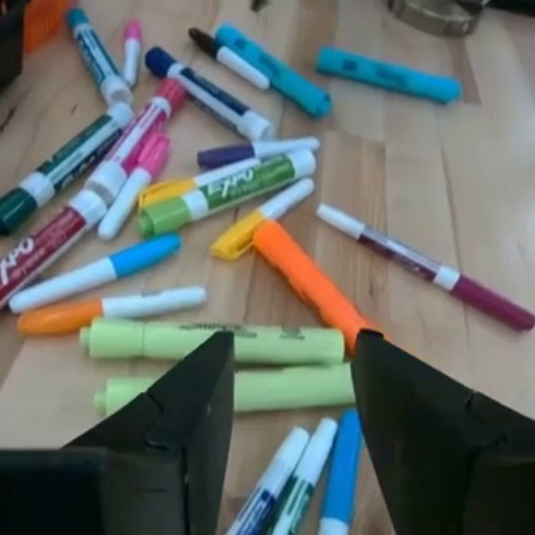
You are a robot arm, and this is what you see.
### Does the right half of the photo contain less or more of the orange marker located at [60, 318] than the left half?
less

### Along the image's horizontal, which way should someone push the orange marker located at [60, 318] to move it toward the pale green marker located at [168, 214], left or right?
right

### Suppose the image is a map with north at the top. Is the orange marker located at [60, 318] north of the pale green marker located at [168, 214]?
no

